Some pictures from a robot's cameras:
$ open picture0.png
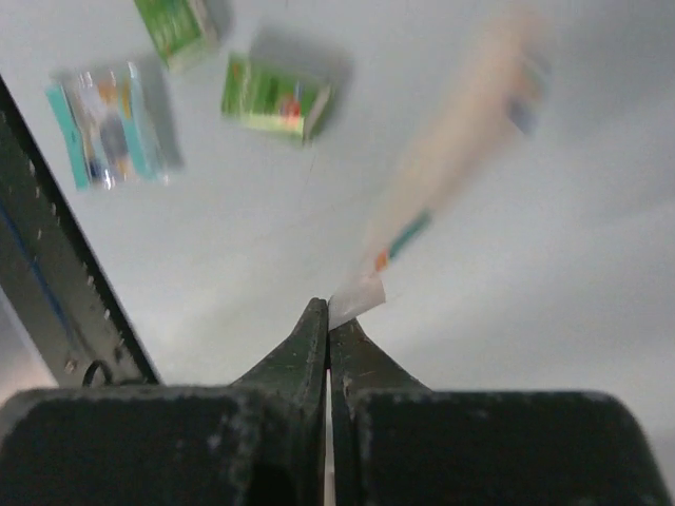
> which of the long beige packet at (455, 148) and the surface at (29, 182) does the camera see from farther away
the surface at (29, 182)
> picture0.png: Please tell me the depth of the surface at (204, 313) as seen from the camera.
35.3 cm
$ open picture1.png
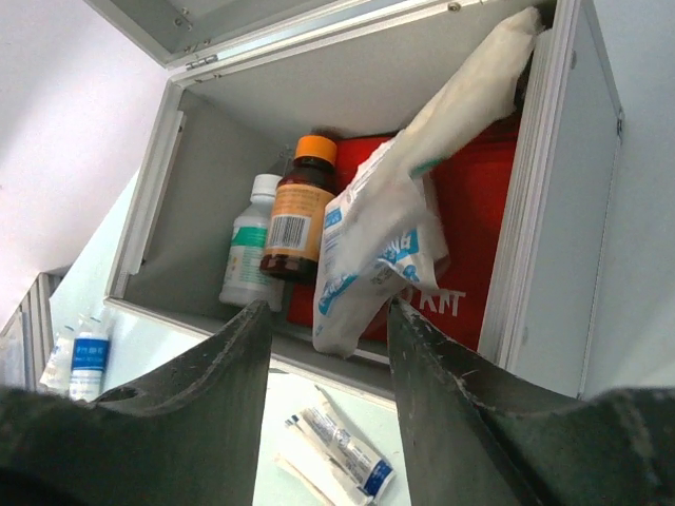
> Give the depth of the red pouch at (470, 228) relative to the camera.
21.4 cm
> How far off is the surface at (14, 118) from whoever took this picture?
52.0 cm
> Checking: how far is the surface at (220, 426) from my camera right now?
8.0 cm
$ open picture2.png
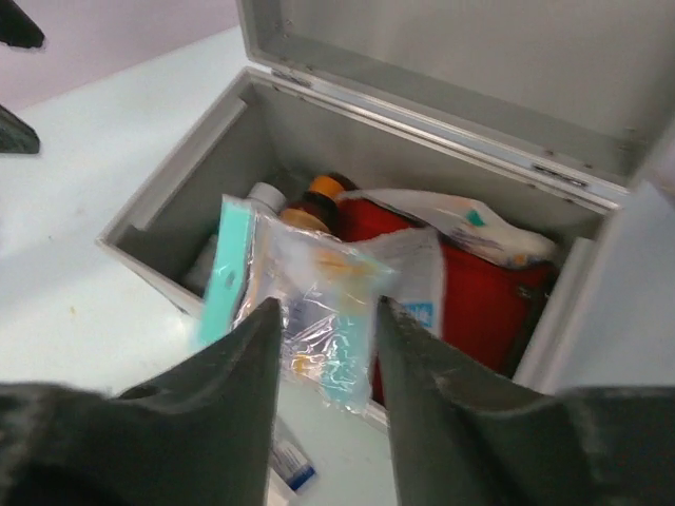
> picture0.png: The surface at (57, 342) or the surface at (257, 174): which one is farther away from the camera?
the surface at (57, 342)
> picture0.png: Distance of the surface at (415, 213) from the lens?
26.9 cm
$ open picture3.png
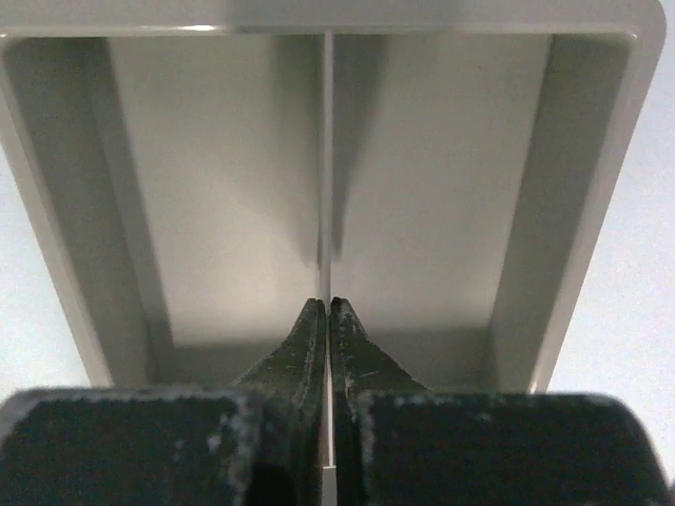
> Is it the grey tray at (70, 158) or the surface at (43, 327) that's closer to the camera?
the grey tray at (70, 158)
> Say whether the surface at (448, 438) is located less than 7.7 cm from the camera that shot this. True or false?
true
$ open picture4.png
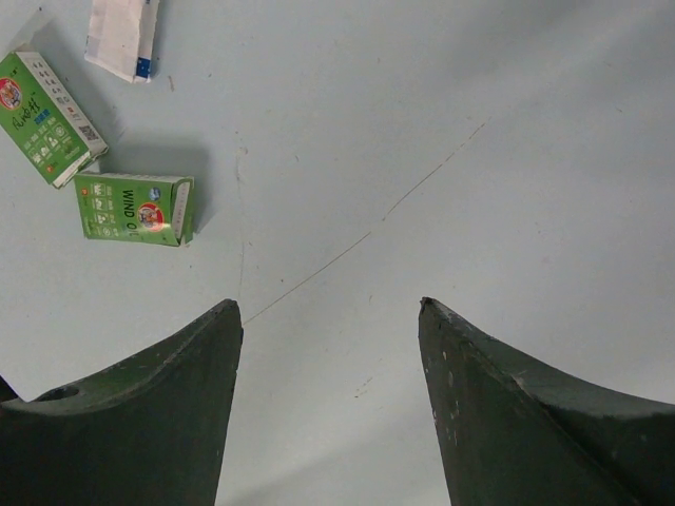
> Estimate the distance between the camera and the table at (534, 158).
20.1 cm
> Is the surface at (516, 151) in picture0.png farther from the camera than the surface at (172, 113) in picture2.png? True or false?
false
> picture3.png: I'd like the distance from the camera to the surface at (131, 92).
12.7 cm
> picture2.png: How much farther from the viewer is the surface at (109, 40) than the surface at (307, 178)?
12.7 cm
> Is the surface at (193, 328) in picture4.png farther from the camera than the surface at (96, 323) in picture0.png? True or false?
false
